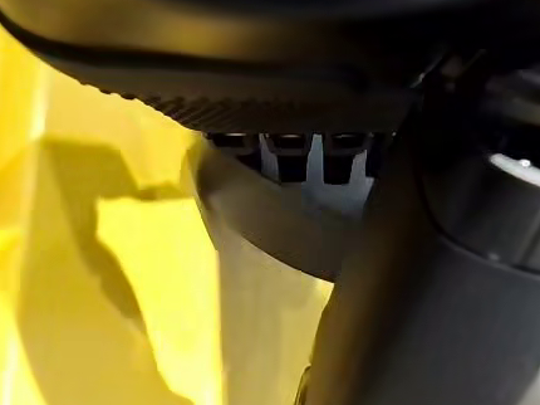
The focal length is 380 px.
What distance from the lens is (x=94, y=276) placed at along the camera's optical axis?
123 millimetres

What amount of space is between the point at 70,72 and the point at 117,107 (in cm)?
7.5

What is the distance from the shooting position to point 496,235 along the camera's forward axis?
0.049 meters

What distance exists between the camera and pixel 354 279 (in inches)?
2.70

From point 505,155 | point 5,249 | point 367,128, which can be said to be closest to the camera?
point 505,155

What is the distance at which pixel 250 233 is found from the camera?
5.89 inches

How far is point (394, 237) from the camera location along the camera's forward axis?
60mm

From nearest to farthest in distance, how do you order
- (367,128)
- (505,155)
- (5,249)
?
(505,155)
(367,128)
(5,249)

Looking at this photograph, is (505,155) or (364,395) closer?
(505,155)

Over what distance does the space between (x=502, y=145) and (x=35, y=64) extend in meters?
0.129

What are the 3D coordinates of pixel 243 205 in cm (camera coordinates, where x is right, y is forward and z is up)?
(-1.0, 14.6, -0.1)

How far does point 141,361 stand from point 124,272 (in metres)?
0.029

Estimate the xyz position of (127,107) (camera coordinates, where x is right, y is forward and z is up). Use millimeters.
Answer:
(-50, 143, 34)

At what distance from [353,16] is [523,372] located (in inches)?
2.32

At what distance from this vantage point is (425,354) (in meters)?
0.060

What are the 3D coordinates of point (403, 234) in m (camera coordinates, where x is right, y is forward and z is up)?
(0.021, 0.058, -0.005)

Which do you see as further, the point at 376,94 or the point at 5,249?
the point at 5,249

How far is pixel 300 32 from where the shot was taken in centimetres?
5.2

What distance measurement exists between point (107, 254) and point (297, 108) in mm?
88

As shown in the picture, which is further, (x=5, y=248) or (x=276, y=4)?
(x=5, y=248)

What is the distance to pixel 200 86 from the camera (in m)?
0.062

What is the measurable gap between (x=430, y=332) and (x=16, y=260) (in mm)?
104

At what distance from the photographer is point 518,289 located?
0.165ft
